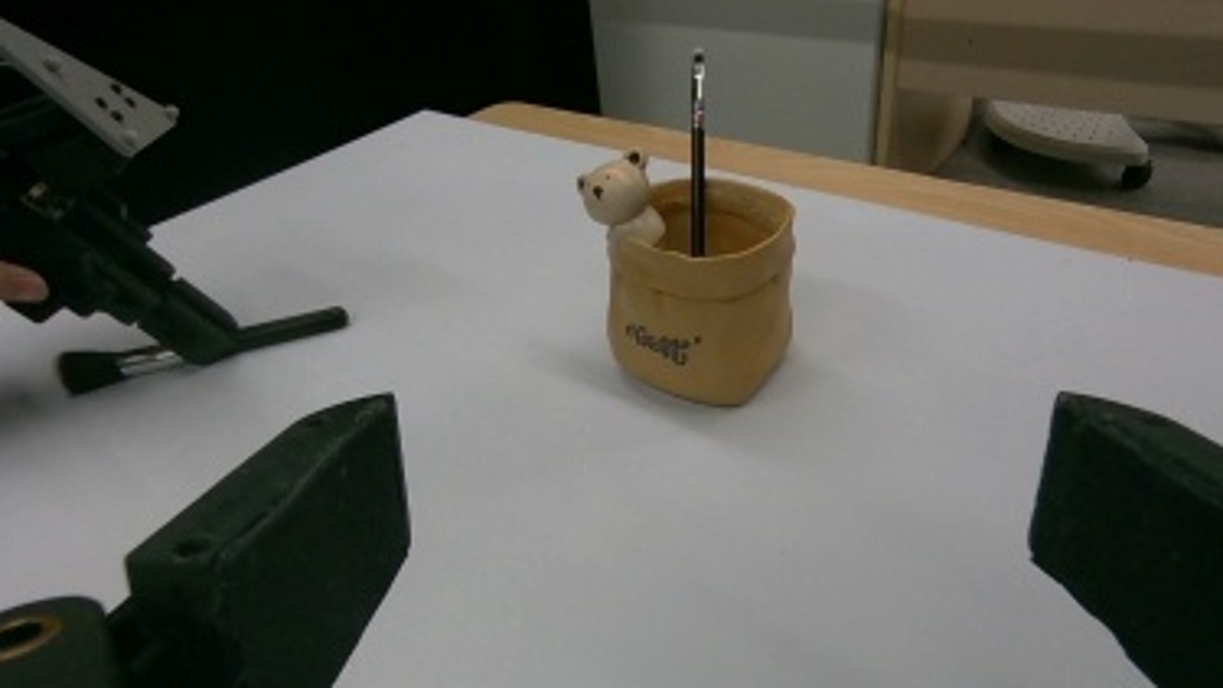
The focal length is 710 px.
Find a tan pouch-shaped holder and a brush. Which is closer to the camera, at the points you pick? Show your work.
Tan pouch-shaped holder: at (702, 295), depth ≈ 27.7 cm
Brush: at (272, 327), depth ≈ 39.0 cm
Compare the depths: 27.7 < 39.0
Closer: tan pouch-shaped holder
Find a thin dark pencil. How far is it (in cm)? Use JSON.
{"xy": [696, 135], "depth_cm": 31.3}
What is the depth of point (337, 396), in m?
0.35
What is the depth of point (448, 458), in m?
0.31
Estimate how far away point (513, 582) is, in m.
0.26
